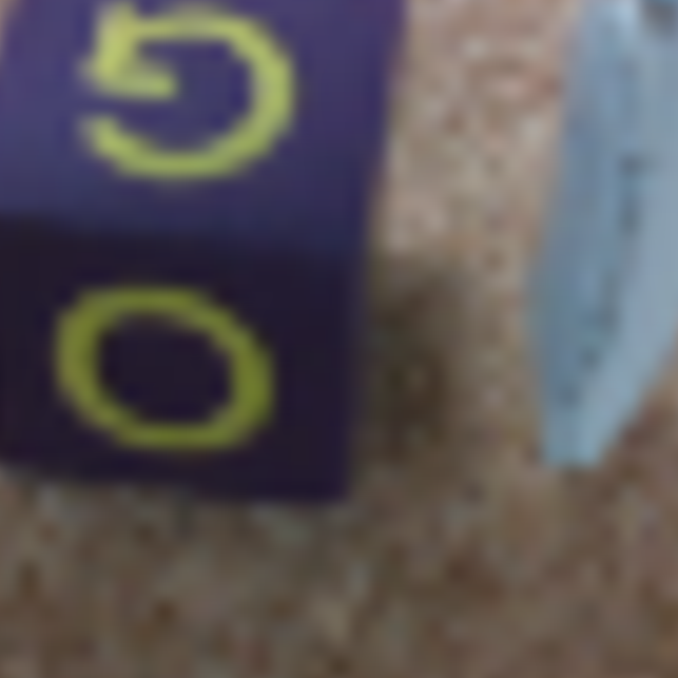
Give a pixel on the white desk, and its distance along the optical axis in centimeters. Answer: This photo doesn't show any white desk.
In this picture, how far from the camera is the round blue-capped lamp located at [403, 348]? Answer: I don't see the round blue-capped lamp anywhere in the frame.
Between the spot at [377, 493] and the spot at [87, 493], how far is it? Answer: Approximately 2.7 centimeters
